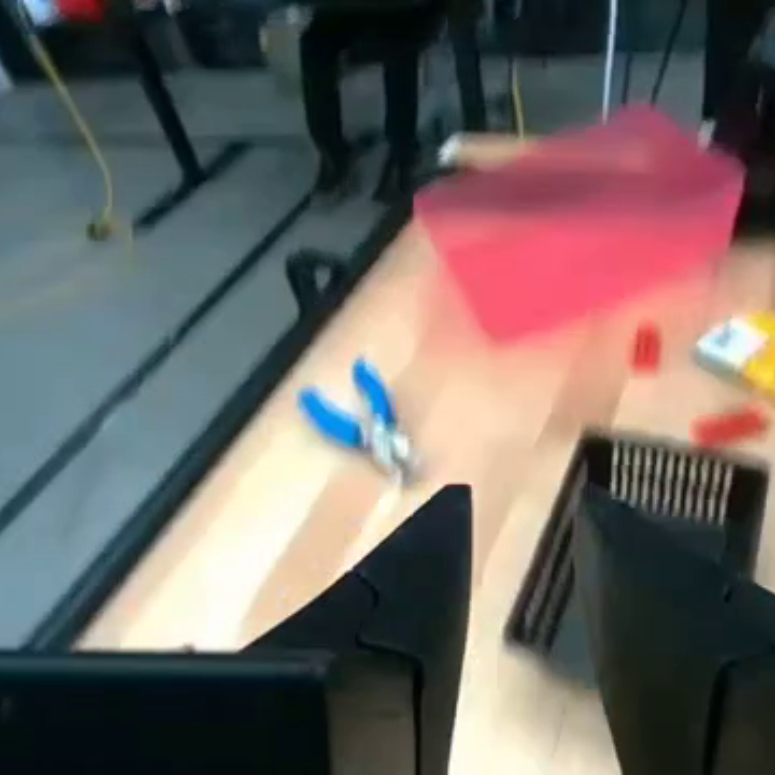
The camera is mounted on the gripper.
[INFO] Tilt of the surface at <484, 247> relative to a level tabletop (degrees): 1
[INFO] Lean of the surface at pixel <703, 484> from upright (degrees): 12
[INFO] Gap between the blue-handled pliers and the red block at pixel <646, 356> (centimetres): 20
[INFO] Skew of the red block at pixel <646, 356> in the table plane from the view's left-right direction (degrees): 75
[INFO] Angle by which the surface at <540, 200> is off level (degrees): 75
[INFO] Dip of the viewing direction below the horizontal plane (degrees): 41
